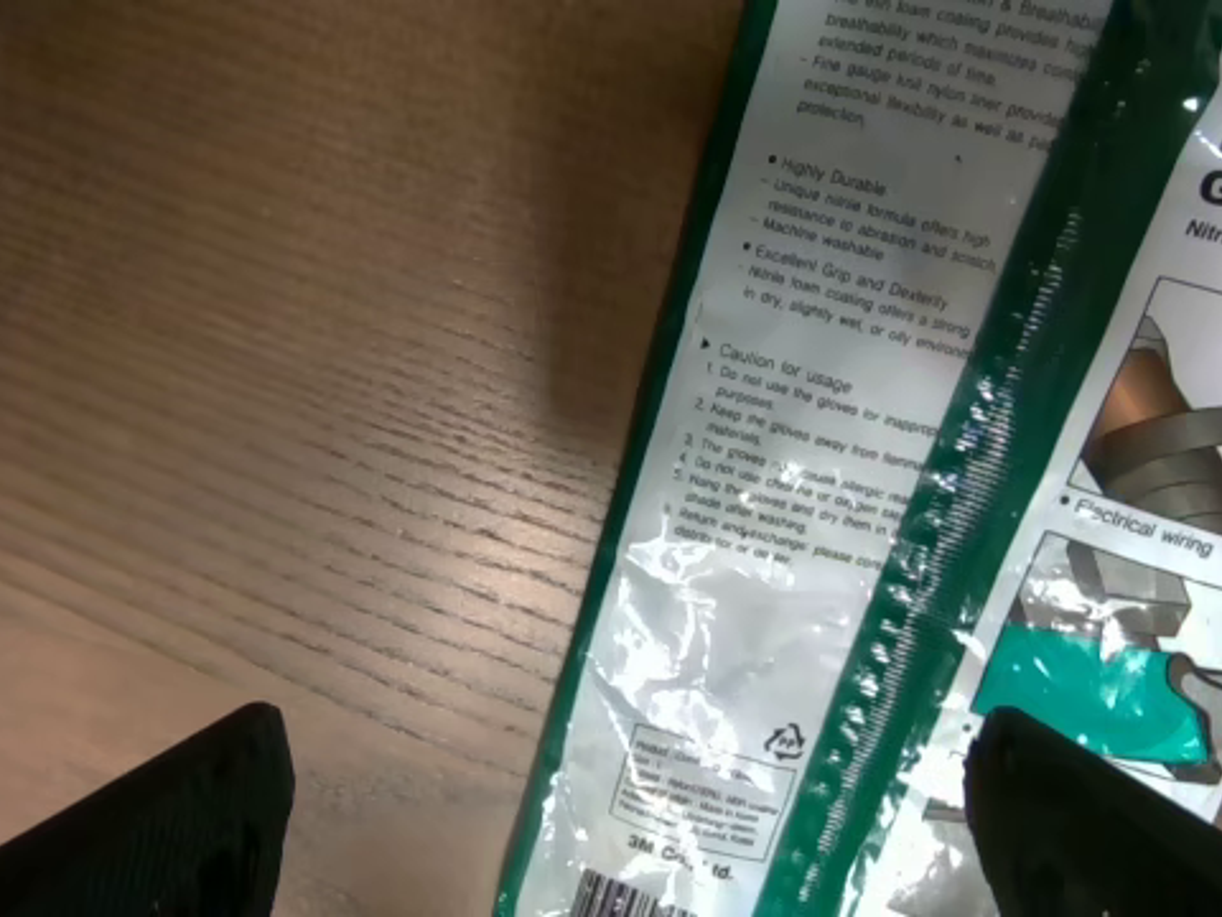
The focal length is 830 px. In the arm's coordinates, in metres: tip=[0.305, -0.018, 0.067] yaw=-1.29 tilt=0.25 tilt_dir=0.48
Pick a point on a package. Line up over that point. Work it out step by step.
Package: at (1037, 383)
Spot straight below the gripper: (637, 561)
Offset right in the picture: about 0.070 m
Offset up in the picture: about 0.037 m
Picture right, in the arm's axes = (cos(yaw), sin(yaw)) = (cos(-1.29), sin(-1.29)) = (0.277, -0.961)
Picture up, in the arm's axes = (-sin(yaw), cos(yaw)) = (0.961, 0.277)
Move = offset right * picture right + offset up * picture up = 0.070 * (0.277, -0.961) + 0.037 * (0.961, 0.277) = (0.055, -0.057) m
Target = tip + move = (0.305, -0.018) + (0.055, -0.057) = (0.360, -0.075) m
Distance to move = sqrt(0.055^2 + (-0.057)^2) = 0.079 m
Already lined up (within 0.02 m)? 0.079 >= 0.02, so no
